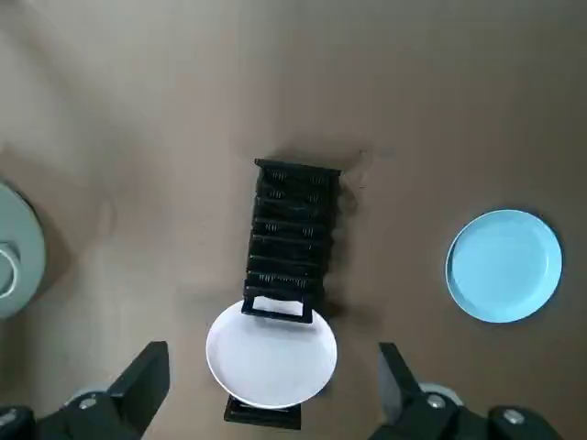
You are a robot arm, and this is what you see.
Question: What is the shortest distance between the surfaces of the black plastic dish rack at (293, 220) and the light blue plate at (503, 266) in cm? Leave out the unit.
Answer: 18.9

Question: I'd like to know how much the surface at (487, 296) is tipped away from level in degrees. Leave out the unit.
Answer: 1

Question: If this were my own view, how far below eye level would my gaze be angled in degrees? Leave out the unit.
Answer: 83

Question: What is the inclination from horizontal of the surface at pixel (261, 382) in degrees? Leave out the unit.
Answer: 79

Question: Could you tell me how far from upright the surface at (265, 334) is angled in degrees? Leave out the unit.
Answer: 37

